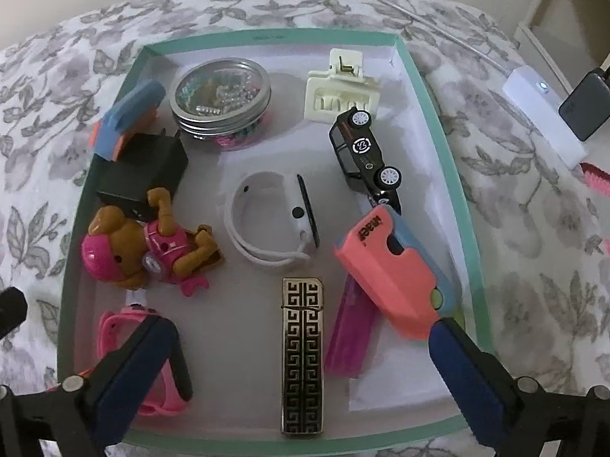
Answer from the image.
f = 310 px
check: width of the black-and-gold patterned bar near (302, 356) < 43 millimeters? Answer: Yes
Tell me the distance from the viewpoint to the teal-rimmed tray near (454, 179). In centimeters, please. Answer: ~17.4 centimeters
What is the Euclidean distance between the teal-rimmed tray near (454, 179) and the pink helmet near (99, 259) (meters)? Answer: ~0.209 meters
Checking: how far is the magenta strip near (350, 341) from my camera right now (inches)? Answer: ~6.0 inches
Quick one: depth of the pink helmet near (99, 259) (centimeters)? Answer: ~13.8 centimeters
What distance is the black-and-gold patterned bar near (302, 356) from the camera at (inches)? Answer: ~5.6 inches
